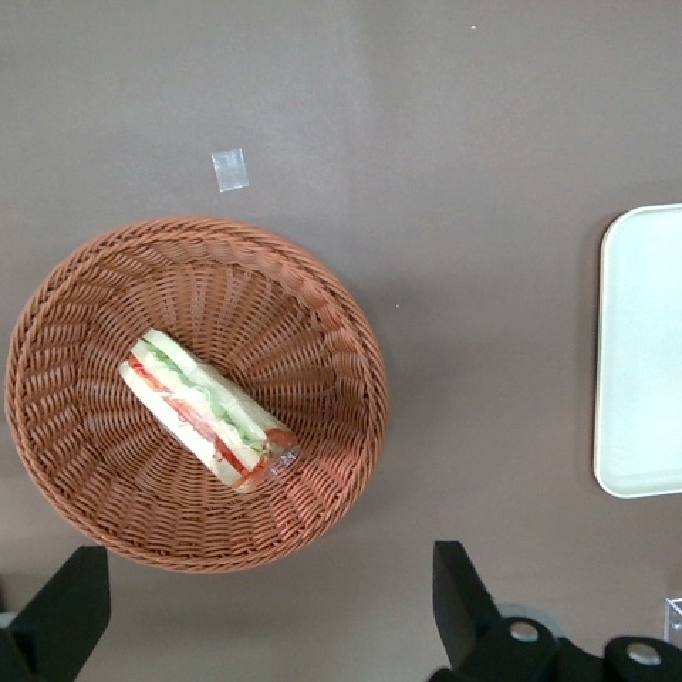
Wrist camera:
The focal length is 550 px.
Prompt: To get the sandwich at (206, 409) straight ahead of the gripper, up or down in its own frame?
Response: Down.

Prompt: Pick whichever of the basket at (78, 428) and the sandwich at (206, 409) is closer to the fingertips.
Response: The sandwich.

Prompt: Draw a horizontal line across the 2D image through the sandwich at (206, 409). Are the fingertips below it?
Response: Yes.

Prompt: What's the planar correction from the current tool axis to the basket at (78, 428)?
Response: Left: 18.3 cm and down: 6.6 cm.

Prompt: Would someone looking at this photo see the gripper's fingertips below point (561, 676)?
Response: No.

